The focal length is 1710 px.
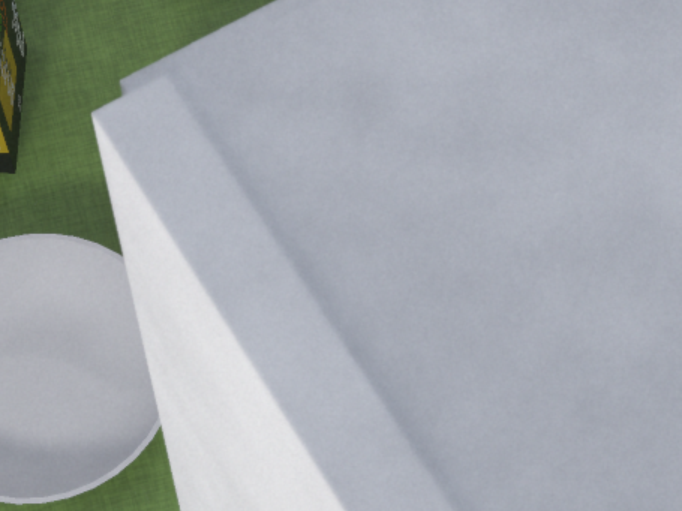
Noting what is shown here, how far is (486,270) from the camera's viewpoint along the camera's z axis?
0.998ft

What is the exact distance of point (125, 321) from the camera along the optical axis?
0.947 meters

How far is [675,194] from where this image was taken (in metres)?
0.311

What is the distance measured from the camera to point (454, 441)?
0.957ft

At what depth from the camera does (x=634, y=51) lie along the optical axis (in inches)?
12.71

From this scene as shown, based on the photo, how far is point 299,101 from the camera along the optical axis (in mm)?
317

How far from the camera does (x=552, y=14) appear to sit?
326 millimetres
